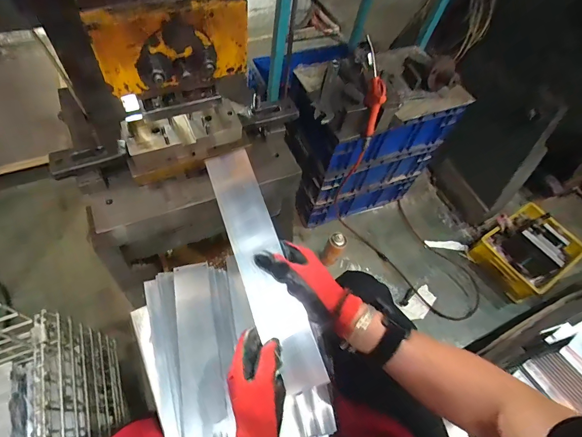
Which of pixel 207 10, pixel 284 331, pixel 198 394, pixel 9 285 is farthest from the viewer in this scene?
pixel 9 285

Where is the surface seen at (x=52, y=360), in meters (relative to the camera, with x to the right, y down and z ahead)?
(-0.452, 0.269, 0.605)

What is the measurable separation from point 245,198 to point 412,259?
1.122m

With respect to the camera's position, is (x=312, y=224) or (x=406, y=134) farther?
(x=312, y=224)

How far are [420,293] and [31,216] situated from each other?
1.430m

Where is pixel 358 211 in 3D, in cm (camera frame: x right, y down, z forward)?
(27.5, -2.8, 138.4)

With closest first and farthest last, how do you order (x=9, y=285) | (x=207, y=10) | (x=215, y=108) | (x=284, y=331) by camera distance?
(x=207, y=10) → (x=284, y=331) → (x=215, y=108) → (x=9, y=285)

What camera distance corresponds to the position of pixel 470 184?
1.465m

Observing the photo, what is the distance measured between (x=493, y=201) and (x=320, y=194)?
0.722m

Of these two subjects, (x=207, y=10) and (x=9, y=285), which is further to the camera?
(x=9, y=285)

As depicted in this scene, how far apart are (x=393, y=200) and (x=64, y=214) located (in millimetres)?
1314

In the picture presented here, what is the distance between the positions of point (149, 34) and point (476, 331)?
4.611 ft

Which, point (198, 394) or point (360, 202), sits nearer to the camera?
point (198, 394)

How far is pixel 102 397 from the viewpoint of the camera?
75.9 centimetres

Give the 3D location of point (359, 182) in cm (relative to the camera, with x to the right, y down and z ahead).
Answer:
(24.5, -12.9, 122.1)

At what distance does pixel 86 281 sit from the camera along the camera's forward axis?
45.43 inches

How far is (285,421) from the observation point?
0.535m

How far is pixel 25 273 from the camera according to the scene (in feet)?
3.600

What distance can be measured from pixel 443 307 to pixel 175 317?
1.132 m

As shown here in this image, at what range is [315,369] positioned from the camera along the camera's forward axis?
0.400 meters

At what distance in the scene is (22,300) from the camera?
3.509ft

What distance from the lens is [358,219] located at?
1.403m

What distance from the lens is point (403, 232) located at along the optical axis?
1434 millimetres
